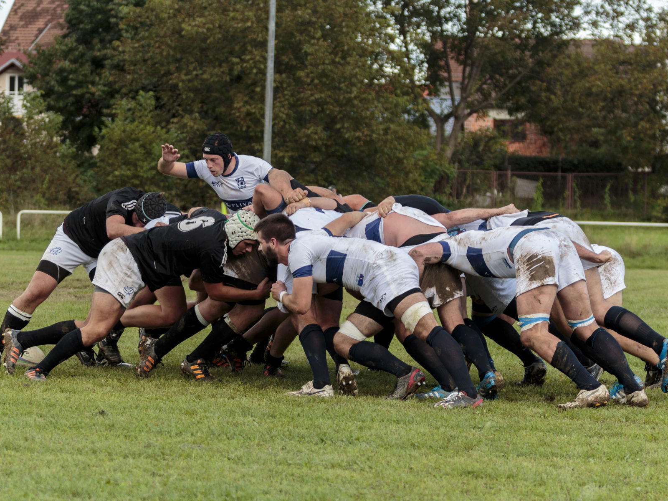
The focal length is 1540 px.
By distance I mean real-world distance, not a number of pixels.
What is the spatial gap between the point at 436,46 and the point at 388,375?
63.2 metres

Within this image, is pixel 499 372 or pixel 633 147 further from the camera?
pixel 633 147

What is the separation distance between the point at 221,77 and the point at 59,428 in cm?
4137

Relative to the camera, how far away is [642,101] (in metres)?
68.3

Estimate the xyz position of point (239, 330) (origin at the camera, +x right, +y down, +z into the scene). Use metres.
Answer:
(-0.81, 0.69, 13.21)

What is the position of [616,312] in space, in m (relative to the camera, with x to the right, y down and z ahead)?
(2.31, 0.51, 12.64)

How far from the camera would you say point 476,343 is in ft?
40.3

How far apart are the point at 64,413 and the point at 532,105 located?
229ft

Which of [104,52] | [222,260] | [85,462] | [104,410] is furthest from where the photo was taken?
[104,52]

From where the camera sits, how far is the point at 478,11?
7044 cm

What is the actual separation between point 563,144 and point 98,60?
2721cm

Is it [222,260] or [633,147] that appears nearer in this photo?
[222,260]

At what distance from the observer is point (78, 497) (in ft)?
23.9

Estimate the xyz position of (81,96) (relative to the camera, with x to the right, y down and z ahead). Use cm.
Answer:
(-1051, -639, 6405)

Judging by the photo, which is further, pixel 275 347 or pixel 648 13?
pixel 648 13

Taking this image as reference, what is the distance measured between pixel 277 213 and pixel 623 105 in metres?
60.1

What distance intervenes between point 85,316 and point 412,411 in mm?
9609

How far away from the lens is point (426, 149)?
59.8 metres

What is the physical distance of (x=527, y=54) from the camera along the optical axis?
7601 centimetres

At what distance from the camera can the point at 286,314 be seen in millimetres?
13617

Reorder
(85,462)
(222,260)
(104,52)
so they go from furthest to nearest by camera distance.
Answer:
(104,52) → (222,260) → (85,462)

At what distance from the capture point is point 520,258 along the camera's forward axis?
446 inches

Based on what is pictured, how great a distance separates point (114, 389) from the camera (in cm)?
1188
